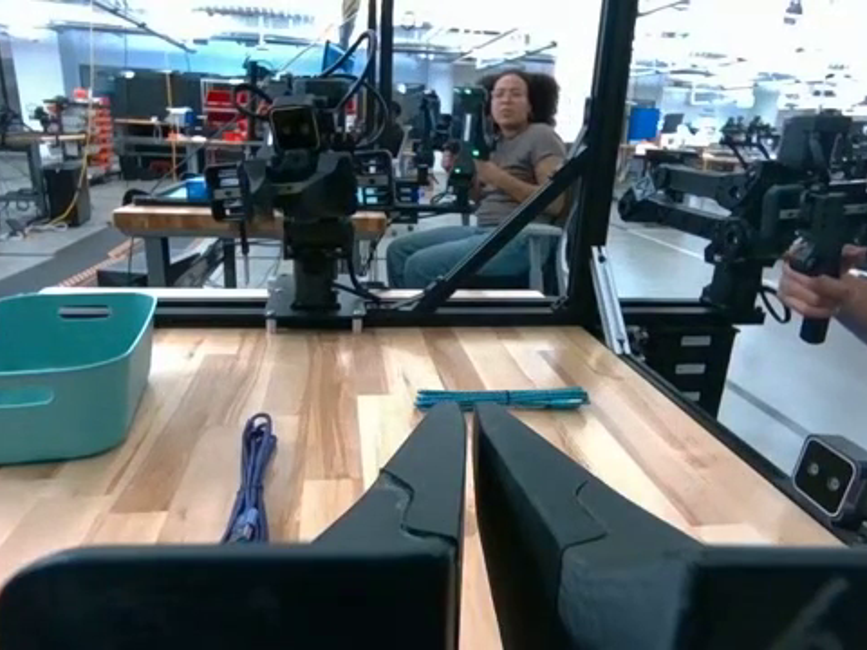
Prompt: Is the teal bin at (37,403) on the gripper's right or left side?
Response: Left, as far as I can tell.

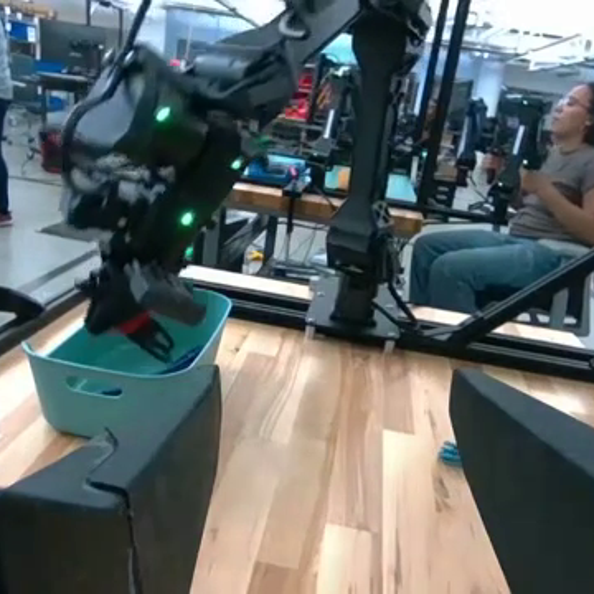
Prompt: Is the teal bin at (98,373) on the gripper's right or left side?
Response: Left, as far as I can tell.

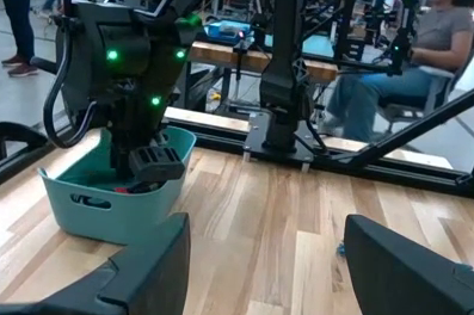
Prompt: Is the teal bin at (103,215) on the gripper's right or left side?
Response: Left, as far as I can tell.

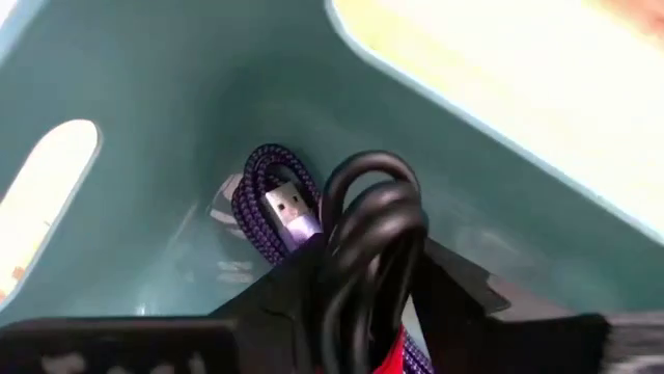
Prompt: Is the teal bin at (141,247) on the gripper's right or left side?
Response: Left, as far as I can tell.

